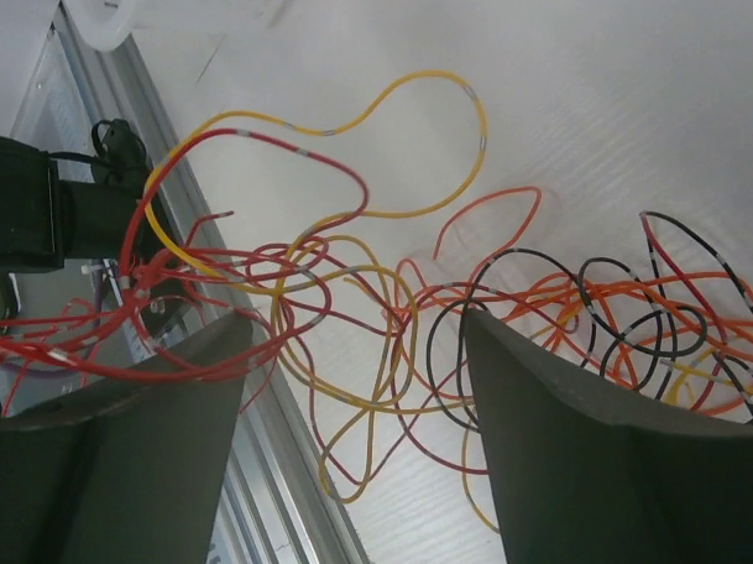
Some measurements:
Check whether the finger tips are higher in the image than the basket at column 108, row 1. no
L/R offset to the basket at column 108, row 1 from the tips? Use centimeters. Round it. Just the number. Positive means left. +14
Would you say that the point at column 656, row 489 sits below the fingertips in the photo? yes
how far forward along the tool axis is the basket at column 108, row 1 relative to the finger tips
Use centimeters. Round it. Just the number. 20
